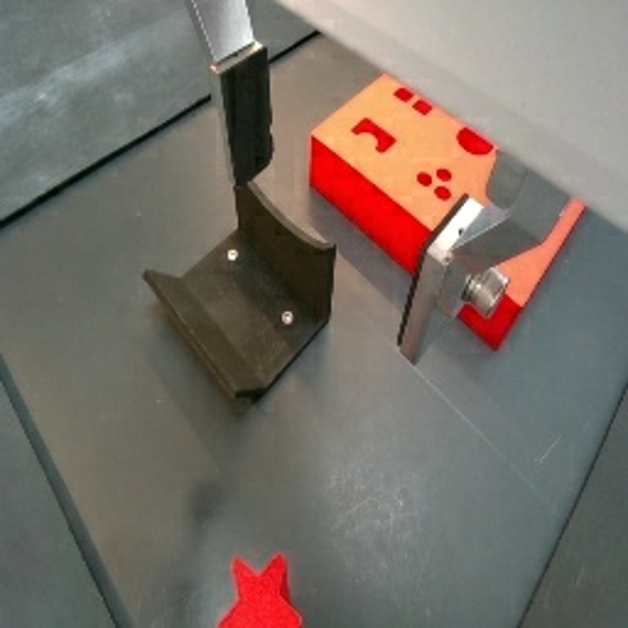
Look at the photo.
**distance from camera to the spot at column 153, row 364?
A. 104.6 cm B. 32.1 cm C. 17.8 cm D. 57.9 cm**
B. 32.1 cm

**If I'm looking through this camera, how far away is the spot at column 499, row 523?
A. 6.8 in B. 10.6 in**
B. 10.6 in

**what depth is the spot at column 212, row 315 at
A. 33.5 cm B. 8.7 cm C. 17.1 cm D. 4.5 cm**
A. 33.5 cm

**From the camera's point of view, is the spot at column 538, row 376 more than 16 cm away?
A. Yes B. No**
A. Yes

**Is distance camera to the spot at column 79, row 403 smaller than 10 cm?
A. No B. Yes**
A. No

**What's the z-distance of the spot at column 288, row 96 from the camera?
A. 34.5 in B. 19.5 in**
B. 19.5 in

